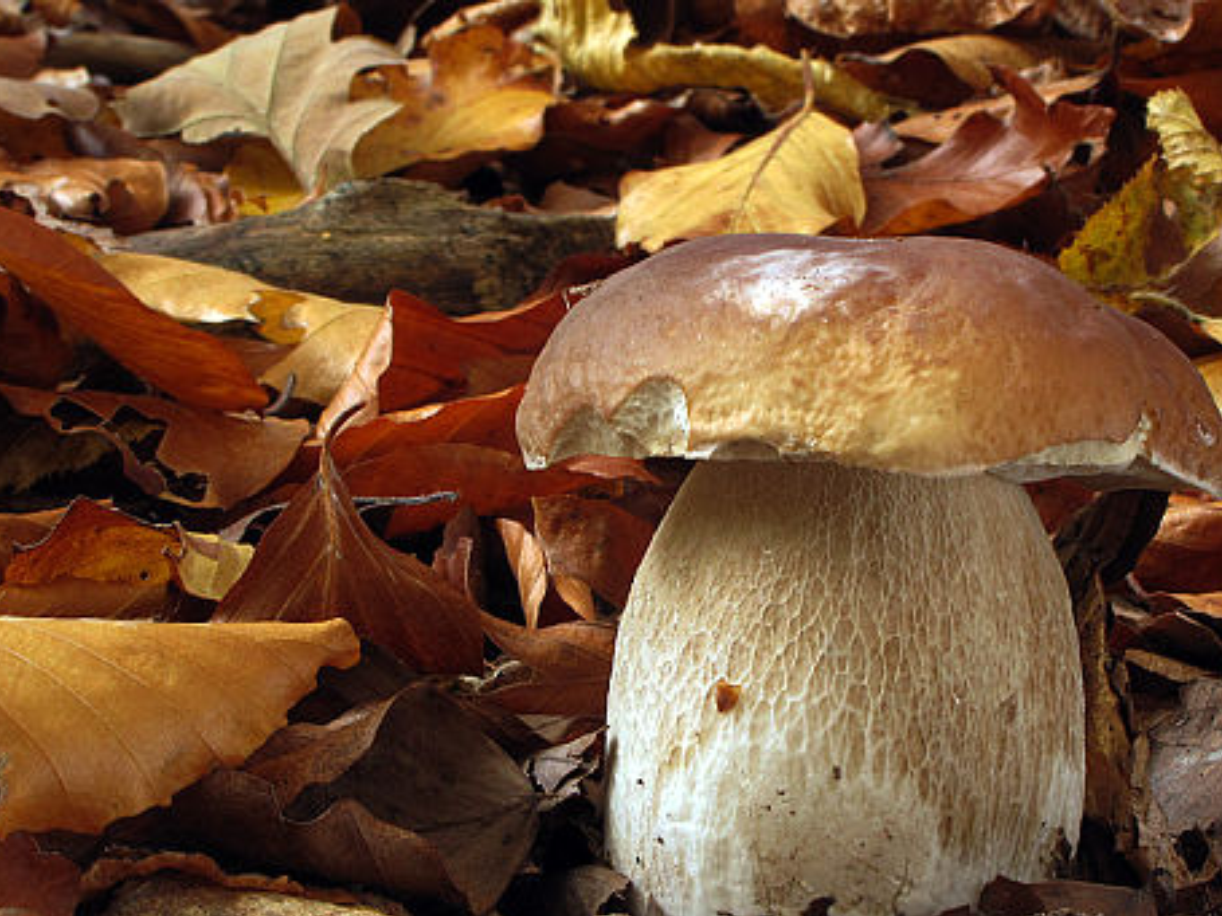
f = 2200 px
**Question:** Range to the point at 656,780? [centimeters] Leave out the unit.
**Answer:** 35.8

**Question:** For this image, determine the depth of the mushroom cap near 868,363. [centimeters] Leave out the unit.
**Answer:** 30.8

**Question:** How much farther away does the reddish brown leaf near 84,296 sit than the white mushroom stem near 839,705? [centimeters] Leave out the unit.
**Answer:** 9.3

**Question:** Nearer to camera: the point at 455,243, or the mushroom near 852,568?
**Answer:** mushroom near 852,568

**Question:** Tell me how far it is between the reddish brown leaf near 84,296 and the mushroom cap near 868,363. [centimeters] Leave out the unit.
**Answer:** 19.6

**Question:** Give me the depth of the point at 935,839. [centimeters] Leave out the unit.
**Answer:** 34.9

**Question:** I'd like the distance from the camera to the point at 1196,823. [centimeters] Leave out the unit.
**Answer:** 39.5

